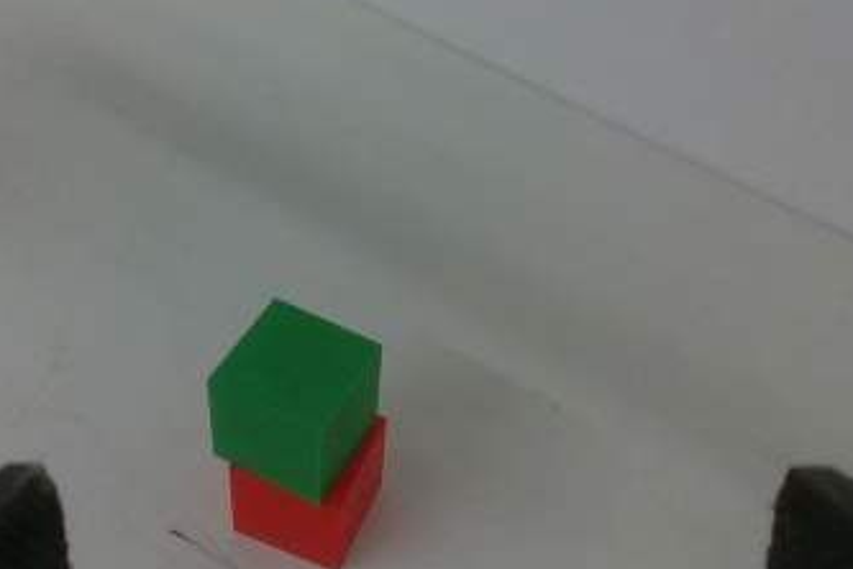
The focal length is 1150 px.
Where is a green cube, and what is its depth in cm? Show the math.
Pixel: (295, 378)
Endpoints: (254, 473), (329, 322)
Size in the image = √((329 − 254)² + (473 − 322)²) = 169 px
True size ≈ 6.6 cm
Depth = focal length × true size / size in the image = 1150 × 6.6 / 169 = 44.9 cm
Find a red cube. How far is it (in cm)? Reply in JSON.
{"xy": [300, 526], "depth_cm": 47.1}
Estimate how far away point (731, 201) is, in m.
0.665
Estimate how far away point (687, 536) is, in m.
0.506
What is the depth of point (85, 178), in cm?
65.1
